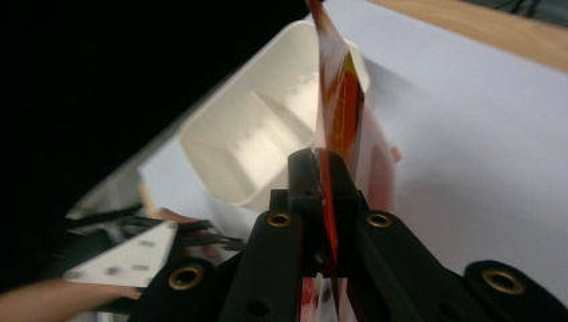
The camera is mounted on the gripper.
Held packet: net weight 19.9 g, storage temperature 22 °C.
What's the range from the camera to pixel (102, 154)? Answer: 131.5 centimetres
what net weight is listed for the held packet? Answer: The held packet's listed net weight is 19.9 g.
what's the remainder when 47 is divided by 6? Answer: The remainder is 5.
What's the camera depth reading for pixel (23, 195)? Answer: 123.3 centimetres
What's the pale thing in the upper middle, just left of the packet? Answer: A cream plastic tray
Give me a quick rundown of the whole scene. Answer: Black gripper jaws are holding a shiny red and orange packet over a white surface. A cream plastic tray with compartments sits behind it, and the upper left is very dark. A blurry white piece with holes and some dark parts show at the lower left.
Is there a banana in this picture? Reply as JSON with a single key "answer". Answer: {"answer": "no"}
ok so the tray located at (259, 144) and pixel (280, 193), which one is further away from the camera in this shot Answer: The tray located at (259, 144)
